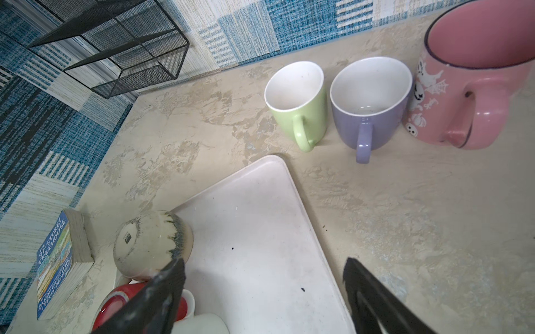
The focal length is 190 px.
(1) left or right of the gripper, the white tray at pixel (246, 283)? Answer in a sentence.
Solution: In the photo, the white tray at pixel (246, 283) is found to the left of the gripper.
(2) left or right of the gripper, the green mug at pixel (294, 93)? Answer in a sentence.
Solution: In the photo, the green mug at pixel (294, 93) is found to the right of the gripper.
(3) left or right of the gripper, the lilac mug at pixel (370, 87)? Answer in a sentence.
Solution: In the photo, the lilac mug at pixel (370, 87) is found to the right of the gripper.
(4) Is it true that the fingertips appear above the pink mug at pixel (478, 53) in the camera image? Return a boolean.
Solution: False.
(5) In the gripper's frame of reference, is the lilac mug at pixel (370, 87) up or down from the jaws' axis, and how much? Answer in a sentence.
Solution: The up/down move of the end effector in its own frame that lines it up with the lilac mug at pixel (370, 87) is 6 cm up.
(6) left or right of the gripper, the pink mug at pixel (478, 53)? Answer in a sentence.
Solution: In the photo, the pink mug at pixel (478, 53) is found to the right of the gripper.
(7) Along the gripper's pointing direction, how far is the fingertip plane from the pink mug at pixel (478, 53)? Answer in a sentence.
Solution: In the gripper's forward direction, the gap from the tips to the pink mug at pixel (478, 53) measures 17 cm.
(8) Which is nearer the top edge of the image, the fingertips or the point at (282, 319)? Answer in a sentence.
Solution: The fingertips are closer to the top edge than the point at (282, 319).
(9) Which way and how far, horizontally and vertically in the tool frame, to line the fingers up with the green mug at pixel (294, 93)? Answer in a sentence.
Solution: Aligning the claw with the green mug at pixel (294, 93) in the gripper frame takes 5 cm right and 5 cm up.
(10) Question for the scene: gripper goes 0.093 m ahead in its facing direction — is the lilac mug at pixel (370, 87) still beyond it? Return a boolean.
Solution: true
